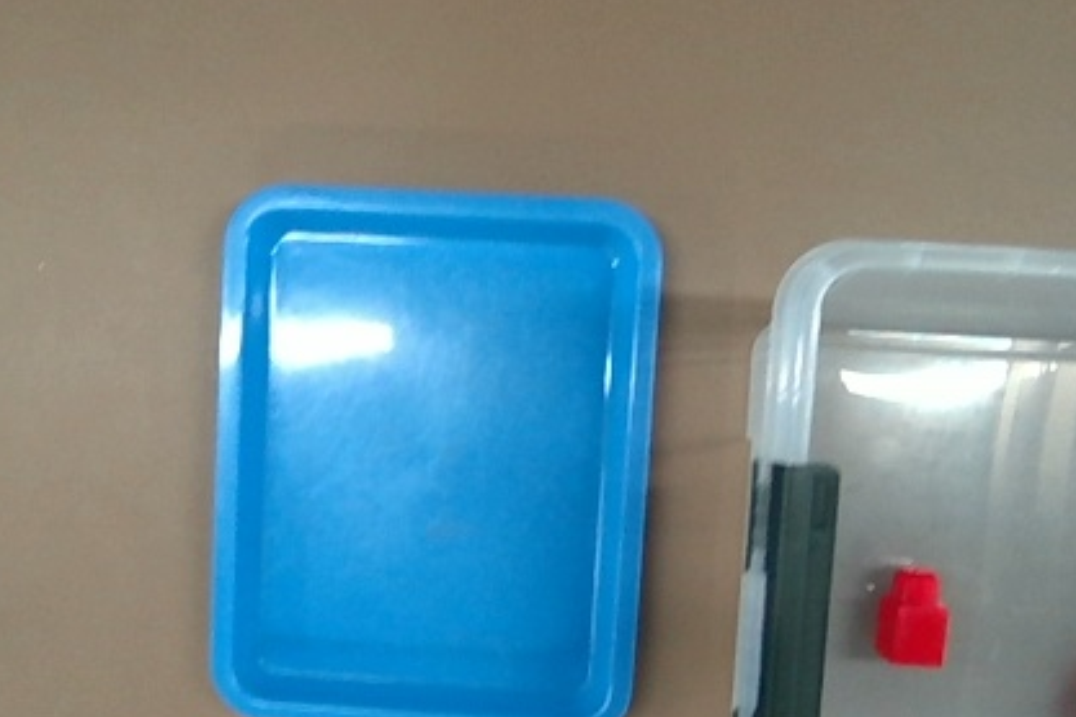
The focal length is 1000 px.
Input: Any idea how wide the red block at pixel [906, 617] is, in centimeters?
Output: 4 centimeters.
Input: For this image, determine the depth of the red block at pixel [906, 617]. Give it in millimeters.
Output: 601 millimeters.
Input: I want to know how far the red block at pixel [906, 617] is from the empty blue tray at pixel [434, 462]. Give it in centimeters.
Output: 30 centimeters.
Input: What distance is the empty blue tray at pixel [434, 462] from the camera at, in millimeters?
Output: 640 millimeters.
